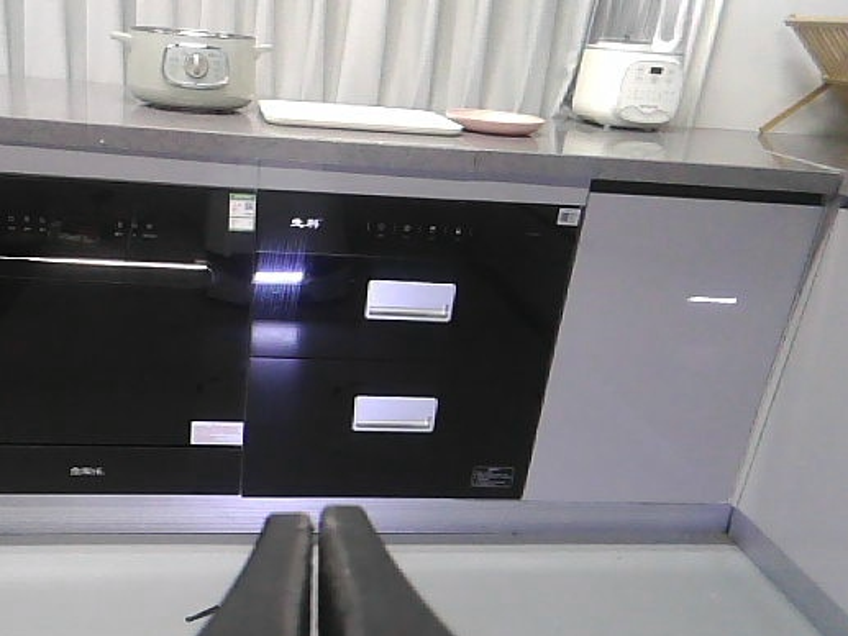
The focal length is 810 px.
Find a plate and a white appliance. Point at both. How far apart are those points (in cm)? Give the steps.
Plate: at (486, 122), depth ≈ 156.5 cm
White appliance: at (632, 64), depth ≈ 177.4 cm
Gap in the image plane ≈ 40.5 cm
Depth gap = 177.4 - 156.5 = 20.9 cm
Straight-line distance = √(gap in the image plane² + depth gap²) = √(40.5² + 20.9²) = 45.6 cm
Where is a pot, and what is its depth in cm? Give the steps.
Location: (181, 69)
Edges: (126, 64), (254, 74)
Apparent span = √((254 - 126)² + (74 - 64)²) = 128 px
Physical span ≈ 23.7 cm
Depth = focal length × physical span / apparent span = 810 × 23.7 / 128 = 150.0 cm
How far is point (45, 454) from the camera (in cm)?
154.3
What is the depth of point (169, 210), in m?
1.384
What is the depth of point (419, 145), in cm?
138.6
